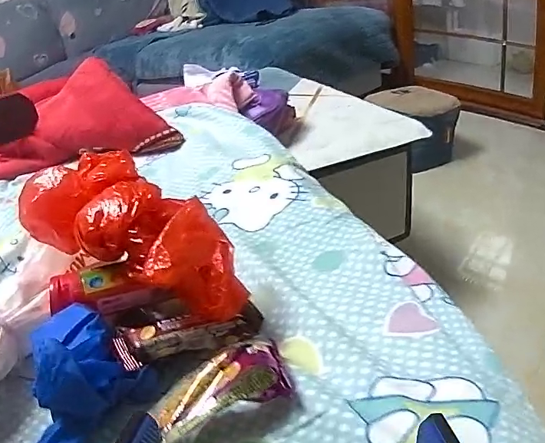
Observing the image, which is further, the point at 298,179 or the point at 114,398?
the point at 298,179

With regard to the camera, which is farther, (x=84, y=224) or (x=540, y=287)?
(x=540, y=287)

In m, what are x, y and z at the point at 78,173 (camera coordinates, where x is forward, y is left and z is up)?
(0.255, 0.111, 0.030)

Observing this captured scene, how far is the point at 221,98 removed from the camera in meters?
0.752

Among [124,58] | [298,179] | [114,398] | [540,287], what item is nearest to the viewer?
[114,398]

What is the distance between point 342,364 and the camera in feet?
0.712

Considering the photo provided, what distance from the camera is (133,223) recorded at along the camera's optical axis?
0.737 ft

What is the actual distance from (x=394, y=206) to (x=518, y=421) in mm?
782

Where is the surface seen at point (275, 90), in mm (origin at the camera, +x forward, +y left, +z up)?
(858, -4, 245)

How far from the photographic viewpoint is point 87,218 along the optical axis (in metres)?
0.228

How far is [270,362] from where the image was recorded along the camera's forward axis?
20.0 centimetres

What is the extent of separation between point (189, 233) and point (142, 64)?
2.090 meters

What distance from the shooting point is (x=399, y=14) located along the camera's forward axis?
2249 millimetres

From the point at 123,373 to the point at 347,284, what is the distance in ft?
0.457

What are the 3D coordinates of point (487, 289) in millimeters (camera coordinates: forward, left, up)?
(1062, -526, -153)

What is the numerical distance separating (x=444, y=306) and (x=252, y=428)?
146mm

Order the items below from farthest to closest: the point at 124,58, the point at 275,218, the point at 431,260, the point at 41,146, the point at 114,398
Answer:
the point at 124,58 → the point at 431,260 → the point at 41,146 → the point at 275,218 → the point at 114,398

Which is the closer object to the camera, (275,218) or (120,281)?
(120,281)

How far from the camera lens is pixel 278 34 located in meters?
1.755

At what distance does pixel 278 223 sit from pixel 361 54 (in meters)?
1.959

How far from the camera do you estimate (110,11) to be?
8.614 feet

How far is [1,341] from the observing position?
0.228 meters

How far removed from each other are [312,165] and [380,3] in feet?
6.523
